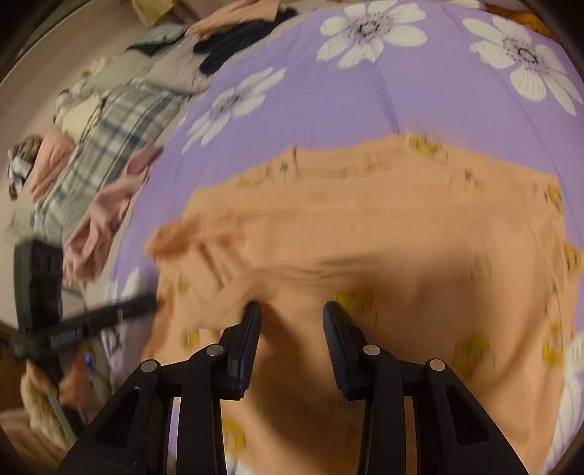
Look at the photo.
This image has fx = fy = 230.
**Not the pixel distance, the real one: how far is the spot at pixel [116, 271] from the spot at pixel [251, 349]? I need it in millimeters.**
405 mm

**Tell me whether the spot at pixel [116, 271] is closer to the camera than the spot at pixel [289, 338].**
no

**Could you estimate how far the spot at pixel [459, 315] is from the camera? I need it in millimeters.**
94 mm

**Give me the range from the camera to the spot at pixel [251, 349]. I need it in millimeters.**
91 mm

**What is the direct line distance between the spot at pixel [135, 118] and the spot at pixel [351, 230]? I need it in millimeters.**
806 mm

